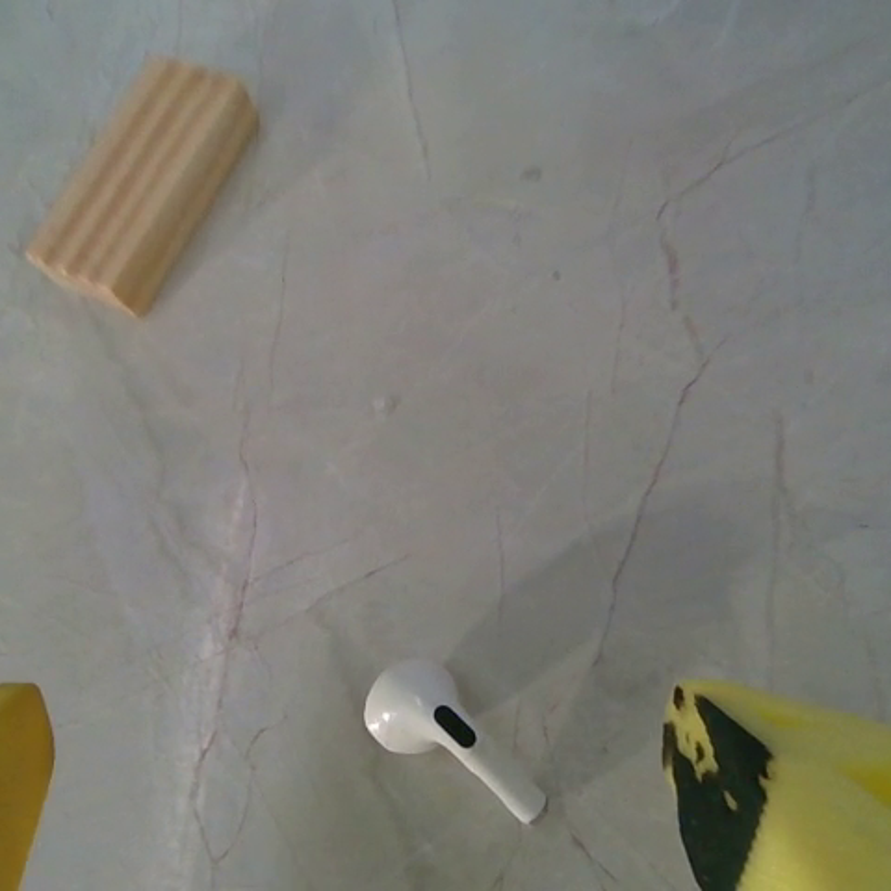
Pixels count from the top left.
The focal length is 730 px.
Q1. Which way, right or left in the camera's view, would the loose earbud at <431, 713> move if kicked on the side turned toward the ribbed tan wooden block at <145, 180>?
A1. right

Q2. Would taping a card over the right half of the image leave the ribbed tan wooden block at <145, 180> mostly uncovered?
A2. yes

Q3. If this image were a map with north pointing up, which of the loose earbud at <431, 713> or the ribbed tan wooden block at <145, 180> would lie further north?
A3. the ribbed tan wooden block

